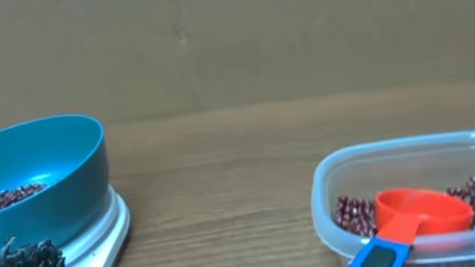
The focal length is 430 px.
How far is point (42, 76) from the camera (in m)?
0.650
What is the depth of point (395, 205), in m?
0.321
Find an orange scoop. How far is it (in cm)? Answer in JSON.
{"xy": [426, 204], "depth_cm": 31.0}
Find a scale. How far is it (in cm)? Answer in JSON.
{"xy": [90, 250], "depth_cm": 36.2}
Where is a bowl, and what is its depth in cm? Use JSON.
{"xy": [46, 151], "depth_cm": 44.2}
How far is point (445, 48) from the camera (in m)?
0.583
